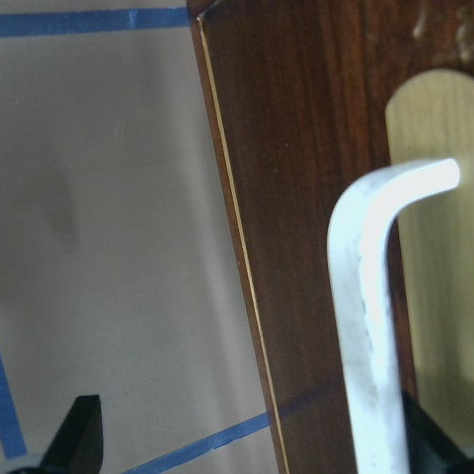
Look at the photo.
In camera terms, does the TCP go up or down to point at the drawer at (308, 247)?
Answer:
Camera frame says up.
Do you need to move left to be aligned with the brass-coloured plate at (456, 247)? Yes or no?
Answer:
No.
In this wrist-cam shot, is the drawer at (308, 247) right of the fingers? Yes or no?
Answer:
Yes.
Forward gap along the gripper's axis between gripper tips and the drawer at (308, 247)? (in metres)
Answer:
0.043m from the fingertips.
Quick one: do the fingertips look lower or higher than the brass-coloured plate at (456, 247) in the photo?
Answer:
In the photo, the fingertips appear lower than the brass-coloured plate at (456, 247).
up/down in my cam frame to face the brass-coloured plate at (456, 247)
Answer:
Move up in the image.
